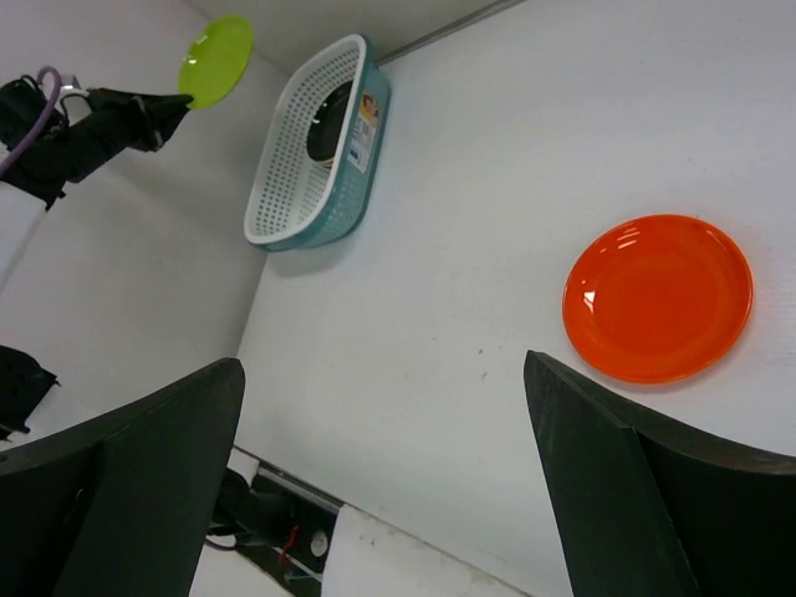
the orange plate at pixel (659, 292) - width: 147 millimetres
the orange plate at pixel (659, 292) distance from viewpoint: 414 millimetres
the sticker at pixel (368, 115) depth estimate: 738 millimetres
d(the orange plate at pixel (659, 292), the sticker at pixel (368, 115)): 501 millimetres
